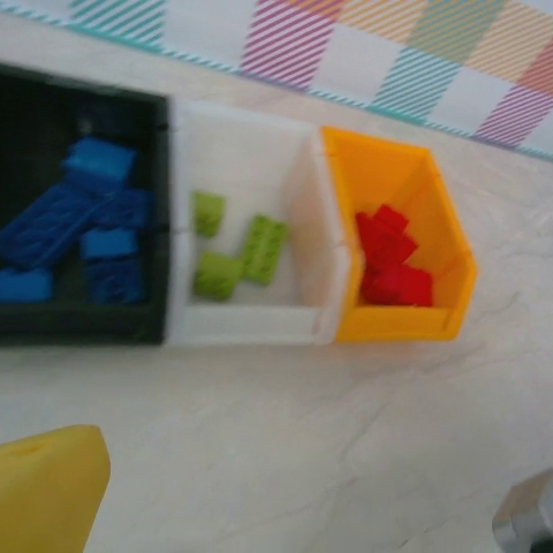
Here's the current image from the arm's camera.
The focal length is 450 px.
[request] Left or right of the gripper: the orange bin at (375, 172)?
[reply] right
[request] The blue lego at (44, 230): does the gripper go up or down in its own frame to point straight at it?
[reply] down
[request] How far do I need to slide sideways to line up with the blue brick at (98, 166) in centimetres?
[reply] left 17.1 cm
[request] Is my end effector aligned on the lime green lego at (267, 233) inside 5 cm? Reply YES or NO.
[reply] NO
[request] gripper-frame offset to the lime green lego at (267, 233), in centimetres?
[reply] left 5.3 cm; down 6.5 cm; forward 30.2 cm
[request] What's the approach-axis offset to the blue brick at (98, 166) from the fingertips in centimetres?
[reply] roughly 26.8 cm
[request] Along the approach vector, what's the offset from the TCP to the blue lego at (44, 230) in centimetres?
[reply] roughly 21.9 cm
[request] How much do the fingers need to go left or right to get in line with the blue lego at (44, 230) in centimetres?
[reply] left 19.2 cm
